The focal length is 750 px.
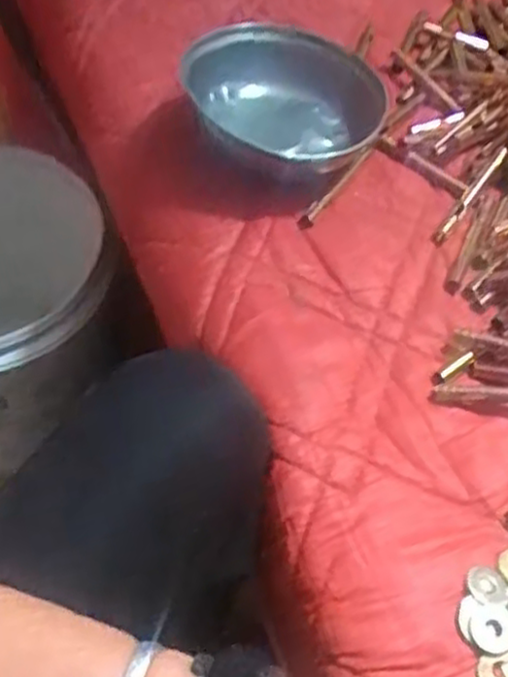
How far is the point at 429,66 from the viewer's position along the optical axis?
0.606 m

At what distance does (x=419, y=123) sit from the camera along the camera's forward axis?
54.9 centimetres

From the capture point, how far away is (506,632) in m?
0.353

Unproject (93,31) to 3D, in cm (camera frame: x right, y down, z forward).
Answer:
(-12.6, -24.2, 59.8)

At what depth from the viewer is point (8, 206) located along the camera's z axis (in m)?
0.860

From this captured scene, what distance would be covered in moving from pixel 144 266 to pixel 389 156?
0.635 feet

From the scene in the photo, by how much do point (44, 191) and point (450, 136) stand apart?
506 millimetres

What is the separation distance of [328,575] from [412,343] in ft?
0.509

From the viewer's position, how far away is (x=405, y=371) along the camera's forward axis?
1.454ft

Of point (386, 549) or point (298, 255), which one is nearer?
point (386, 549)

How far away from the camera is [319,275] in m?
0.470

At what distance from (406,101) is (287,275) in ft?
0.667

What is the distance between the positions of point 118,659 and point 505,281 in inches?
12.87

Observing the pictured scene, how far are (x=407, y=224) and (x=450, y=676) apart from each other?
11.33 inches

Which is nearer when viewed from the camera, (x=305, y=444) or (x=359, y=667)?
(x=359, y=667)

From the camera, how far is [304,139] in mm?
530

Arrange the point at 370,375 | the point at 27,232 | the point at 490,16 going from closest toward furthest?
the point at 370,375
the point at 490,16
the point at 27,232

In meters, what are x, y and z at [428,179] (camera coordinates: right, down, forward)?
(0.126, -0.114, 0.533)

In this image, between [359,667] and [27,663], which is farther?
[359,667]

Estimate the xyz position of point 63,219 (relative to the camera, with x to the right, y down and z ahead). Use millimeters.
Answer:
(-230, -145, 916)

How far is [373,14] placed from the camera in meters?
0.628

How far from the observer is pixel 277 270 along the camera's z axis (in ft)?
1.543

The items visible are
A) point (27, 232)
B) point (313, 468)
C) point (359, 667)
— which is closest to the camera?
point (359, 667)
